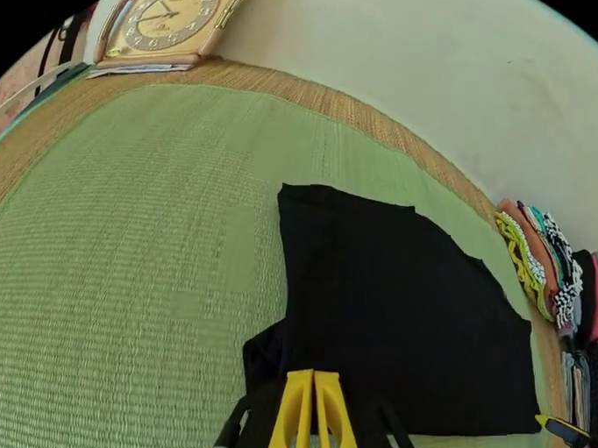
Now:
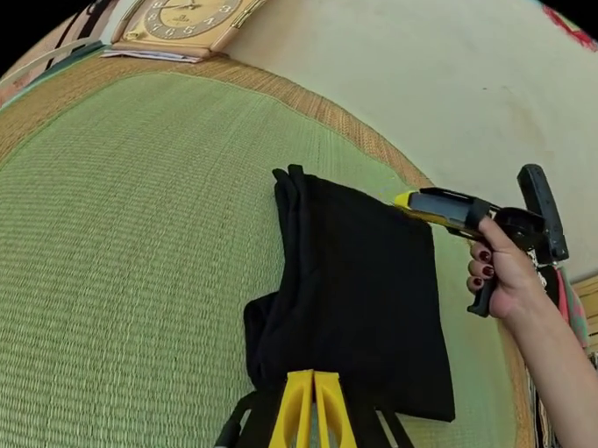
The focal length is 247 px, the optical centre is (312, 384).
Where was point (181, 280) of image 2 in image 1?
[180, 307]
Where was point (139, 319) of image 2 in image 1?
[143, 350]
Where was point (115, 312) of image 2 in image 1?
[120, 345]
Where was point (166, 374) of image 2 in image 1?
[169, 403]
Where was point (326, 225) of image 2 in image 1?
[333, 230]
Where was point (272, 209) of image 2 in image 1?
[274, 218]
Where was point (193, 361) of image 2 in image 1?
[193, 389]
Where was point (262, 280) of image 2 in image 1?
[263, 298]
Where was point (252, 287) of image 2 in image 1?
[252, 307]
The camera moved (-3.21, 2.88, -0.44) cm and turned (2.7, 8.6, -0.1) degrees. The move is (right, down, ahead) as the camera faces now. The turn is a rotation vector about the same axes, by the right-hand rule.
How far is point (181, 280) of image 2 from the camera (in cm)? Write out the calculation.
Match in image 1: (180, 307)
Lens distortion: too large to triangulate
Depth by eye ≈ 17.8 cm
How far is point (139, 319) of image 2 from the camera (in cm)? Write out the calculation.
Match in image 1: (143, 350)
Lens distortion: too large to triangulate
Depth by eye ≈ 15.4 cm
